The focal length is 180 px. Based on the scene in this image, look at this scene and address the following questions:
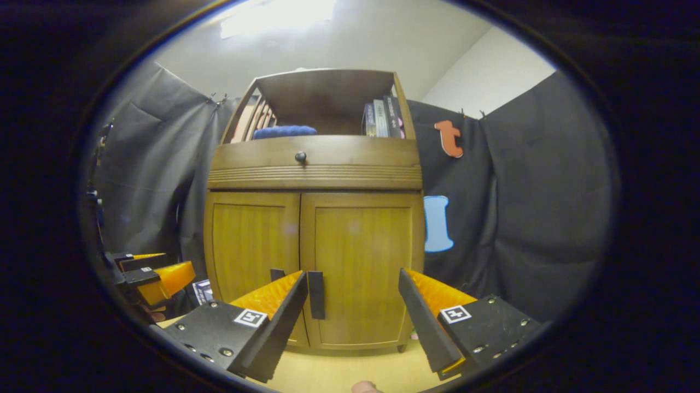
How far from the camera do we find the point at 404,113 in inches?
18.63

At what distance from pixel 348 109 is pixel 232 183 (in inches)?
27.48

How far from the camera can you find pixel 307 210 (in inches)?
14.68

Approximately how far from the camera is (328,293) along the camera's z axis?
340 mm

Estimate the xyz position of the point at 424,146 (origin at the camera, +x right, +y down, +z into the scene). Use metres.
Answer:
(0.403, -0.341, 0.864)

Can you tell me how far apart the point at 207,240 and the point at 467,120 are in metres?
1.61

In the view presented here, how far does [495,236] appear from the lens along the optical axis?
29.79 inches

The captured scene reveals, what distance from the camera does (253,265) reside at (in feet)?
1.13

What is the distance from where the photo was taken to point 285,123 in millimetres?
820

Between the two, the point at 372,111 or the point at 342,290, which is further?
the point at 372,111

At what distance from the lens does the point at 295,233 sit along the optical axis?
0.36 meters

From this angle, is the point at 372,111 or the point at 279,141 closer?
the point at 279,141

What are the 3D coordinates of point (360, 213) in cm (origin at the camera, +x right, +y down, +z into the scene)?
(2.0, 3.1, 37.6)

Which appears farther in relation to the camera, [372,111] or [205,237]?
[372,111]

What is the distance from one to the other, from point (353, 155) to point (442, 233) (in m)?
0.65

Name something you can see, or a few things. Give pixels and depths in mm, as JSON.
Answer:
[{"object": "black knob", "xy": [299, 157], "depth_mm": 372}, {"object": "blue cloth", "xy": [284, 131], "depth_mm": 430}]

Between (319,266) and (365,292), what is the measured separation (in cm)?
12.4

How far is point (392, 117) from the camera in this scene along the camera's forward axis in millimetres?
535
